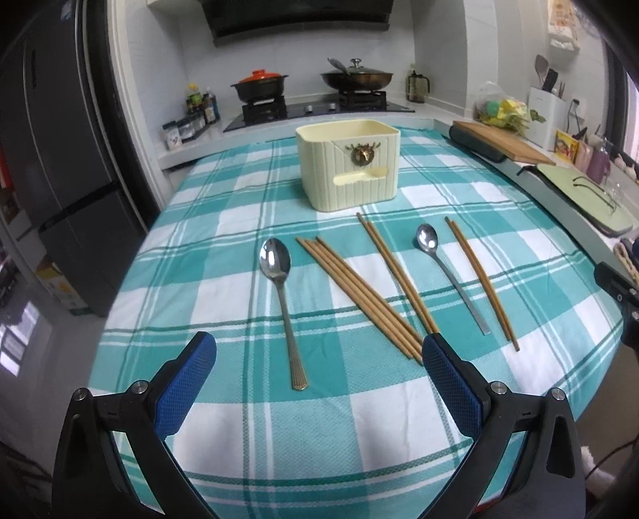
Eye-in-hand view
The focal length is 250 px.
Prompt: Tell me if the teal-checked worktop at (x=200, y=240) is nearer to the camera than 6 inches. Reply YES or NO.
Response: NO.

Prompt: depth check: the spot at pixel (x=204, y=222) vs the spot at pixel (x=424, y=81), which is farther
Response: The spot at pixel (x=424, y=81).

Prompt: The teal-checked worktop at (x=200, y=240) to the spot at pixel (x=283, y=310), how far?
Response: 8.6 inches.

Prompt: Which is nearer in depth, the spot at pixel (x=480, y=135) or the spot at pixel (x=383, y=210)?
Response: The spot at pixel (x=383, y=210).

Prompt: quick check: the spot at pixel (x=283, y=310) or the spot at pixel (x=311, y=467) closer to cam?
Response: The spot at pixel (x=311, y=467).

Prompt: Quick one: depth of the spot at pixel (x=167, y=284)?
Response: 12.4 inches.

